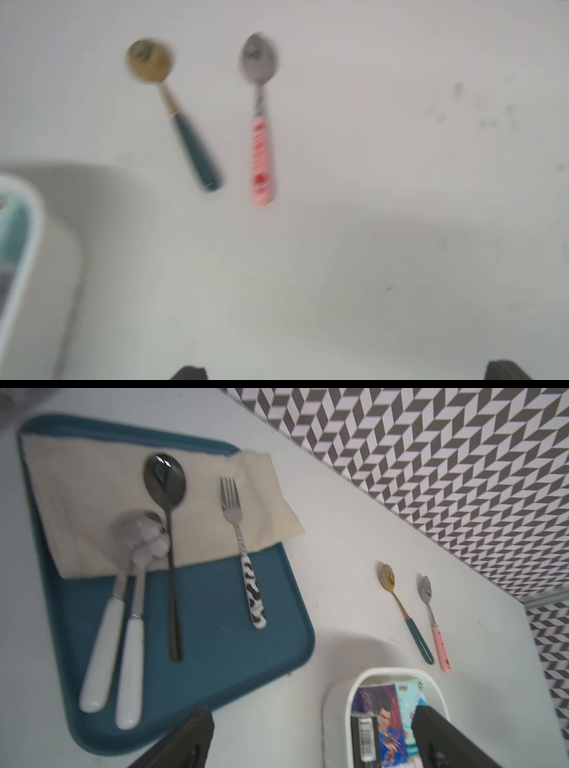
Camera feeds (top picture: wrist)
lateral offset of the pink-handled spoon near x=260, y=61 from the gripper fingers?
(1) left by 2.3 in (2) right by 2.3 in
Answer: (1) left by 2.3 in
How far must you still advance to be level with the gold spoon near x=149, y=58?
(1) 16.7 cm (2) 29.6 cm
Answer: (2) 29.6 cm
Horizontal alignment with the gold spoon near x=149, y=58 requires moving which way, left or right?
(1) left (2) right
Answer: (1) left
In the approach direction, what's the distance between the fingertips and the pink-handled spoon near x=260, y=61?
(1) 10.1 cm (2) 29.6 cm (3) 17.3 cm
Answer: (2) 29.6 cm
